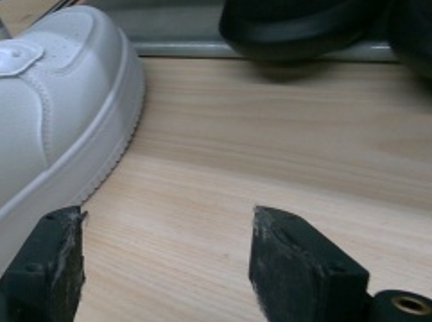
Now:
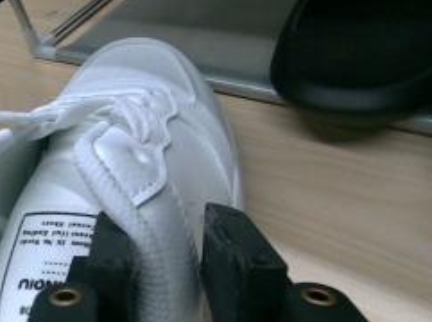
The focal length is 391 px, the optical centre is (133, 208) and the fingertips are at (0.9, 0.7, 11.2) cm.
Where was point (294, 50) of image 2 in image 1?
out of view
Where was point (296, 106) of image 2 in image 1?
[243, 49]
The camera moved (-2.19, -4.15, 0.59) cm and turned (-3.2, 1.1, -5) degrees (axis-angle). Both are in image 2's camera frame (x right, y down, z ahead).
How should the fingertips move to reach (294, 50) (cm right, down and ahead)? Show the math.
Match in image 1: out of view, so can't triangulate
Estimated depth ≈ 21.6 cm
Right of the camera = (x - centre x) * depth / focal length = (294 - 133) * 21.6 / 391 = 8.9 cm
Down from the camera = (y - centre y) * depth / focal length = (50 - 208) * 21.6 / 391 = -8.7 cm
Offset = (right, down, depth) - fingertips = (8.9, -8.7, 21.6) - (0.9, 0.7, 11.2) = (8.0, -9.4, 10.4) cm
Is that point where the fingertips would close? no
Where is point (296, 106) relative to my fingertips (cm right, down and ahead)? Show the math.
Match in image 1: (243, 49)
Lens distortion: small
Without the rotation = (243, 49) rotated by (3.2, -1.1, 5) degrees = (252, 34)
Disparity in y = 34 - 106 = -72 px
Pixels from centre = 34 - 208 = -174 px
Depth = (focal length * move down - pixels from centre * move ahead) / disparity = (391 * (-4.15) - (-174) * 0.59) / (-72) = (-1622.65 - (-102.66)) / (-72) = -1519.99 / (-72) = 21.1 cm
Right of the camera = (x - centre x) * depth / focal length = (296 - 133) * 21.1 / 391 = 8.8 cm
Down from the camera = (y - centre y) * depth / focal length = (106 - 208) * 21.1 / 391 = -5.5 cm
Offset = (right, down, depth) - fingertips = (8.8, -5.5, 21.1) - (0.9, 0.7, 11.2) = (7.9, -6.2, 9.9) cm
Is that point where the fingertips would close? no
